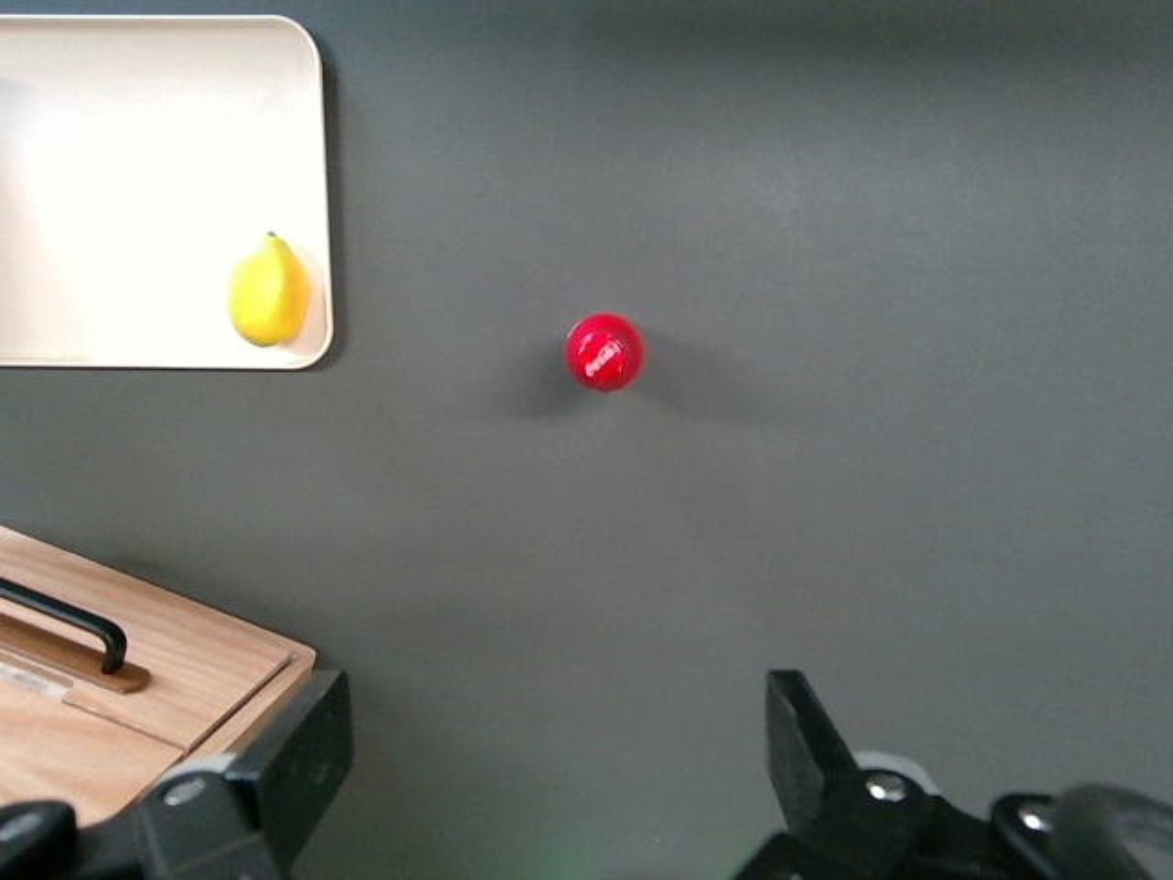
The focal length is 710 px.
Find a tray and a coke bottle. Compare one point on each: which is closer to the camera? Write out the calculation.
Tray: at (147, 182), depth ≈ 55.0 cm
Coke bottle: at (603, 352), depth ≈ 43.6 cm
Comparison: 43.6 < 55.0
Closer: coke bottle
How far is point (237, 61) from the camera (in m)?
0.54
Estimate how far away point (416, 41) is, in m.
0.53
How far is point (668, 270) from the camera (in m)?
0.56
